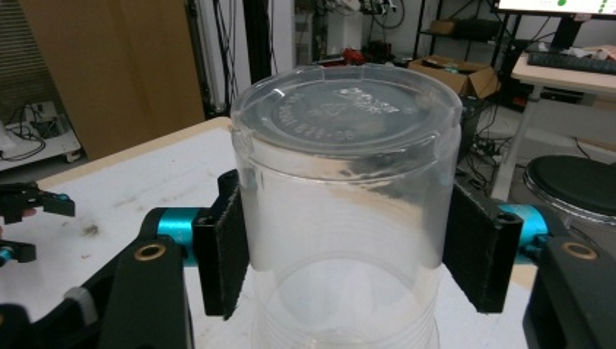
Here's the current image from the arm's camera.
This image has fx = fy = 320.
Operator: Compute the depth of point (70,60) in camera coordinates.
Robot: Looks like 1.59m.
Operator: 0.3m — is point (221,161) closer than that to the camera?
Robot: No.
Operator: What's the distance to point (451,310) from the camera position?
Robot: Close to 0.35m.
Operator: distance point (451,310) and point (209,38)
Robot: ~2.04m
